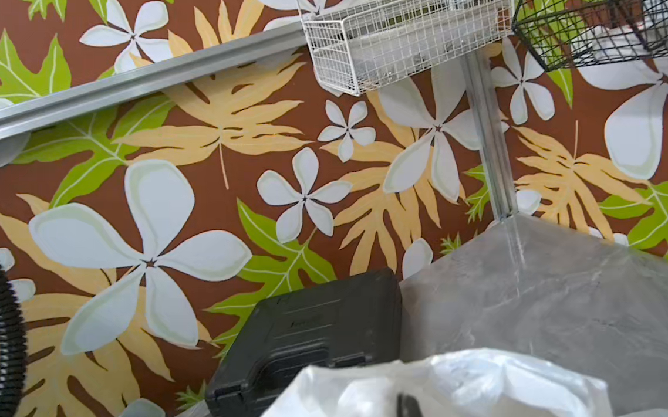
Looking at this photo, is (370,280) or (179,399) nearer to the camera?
(370,280)

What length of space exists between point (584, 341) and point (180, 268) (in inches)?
21.46

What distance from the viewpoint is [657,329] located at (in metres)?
0.385

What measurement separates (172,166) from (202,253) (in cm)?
12.7

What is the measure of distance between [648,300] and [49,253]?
0.745m

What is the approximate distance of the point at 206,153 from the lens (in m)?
0.596

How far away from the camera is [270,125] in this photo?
0.614 metres

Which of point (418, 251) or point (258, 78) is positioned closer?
point (258, 78)

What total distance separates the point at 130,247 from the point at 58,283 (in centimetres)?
8.9

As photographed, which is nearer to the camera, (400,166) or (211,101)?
(211,101)

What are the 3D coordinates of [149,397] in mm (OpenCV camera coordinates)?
(-267, 262, 647)

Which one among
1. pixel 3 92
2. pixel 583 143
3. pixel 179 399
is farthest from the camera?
pixel 179 399

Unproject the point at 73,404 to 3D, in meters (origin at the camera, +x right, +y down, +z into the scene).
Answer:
(-0.354, 0.252, 0.616)

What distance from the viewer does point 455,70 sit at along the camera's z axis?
0.692 meters

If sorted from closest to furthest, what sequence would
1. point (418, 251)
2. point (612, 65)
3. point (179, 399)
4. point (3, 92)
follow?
1. point (612, 65)
2. point (3, 92)
3. point (179, 399)
4. point (418, 251)

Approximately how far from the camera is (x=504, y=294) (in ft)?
1.753

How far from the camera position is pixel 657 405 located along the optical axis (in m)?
0.322

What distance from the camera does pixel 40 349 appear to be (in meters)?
0.588

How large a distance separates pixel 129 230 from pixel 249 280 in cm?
17.8

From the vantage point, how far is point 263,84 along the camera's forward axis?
598 mm

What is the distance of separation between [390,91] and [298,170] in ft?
0.655

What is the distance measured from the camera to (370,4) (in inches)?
22.85

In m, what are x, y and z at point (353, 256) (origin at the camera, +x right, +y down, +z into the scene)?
(0.039, 0.077, 0.704)
